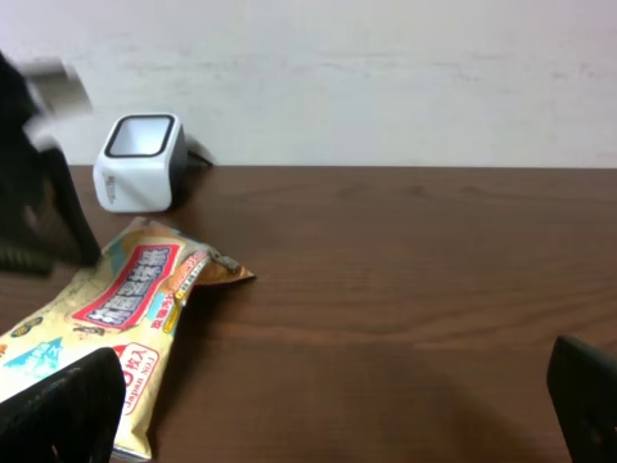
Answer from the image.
To center the gripper on the packet @ (116, 309), go left or right? Format: JSON
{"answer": "left"}
Along the tool's pointing axis, how far past the tip is the packet @ (116, 309) in centimetres? Format: JSON
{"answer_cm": 17}
